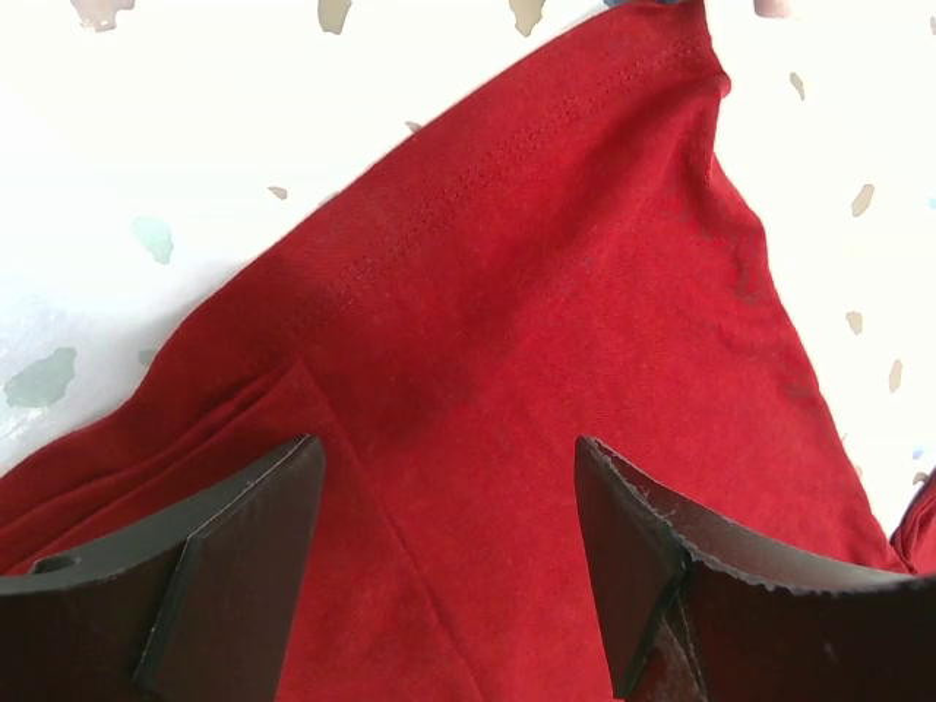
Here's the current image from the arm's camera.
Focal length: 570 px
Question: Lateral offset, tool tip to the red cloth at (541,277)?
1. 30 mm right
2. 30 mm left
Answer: 1. 30 mm right

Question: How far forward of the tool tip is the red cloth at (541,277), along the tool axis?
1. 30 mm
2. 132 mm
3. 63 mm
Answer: 3. 63 mm

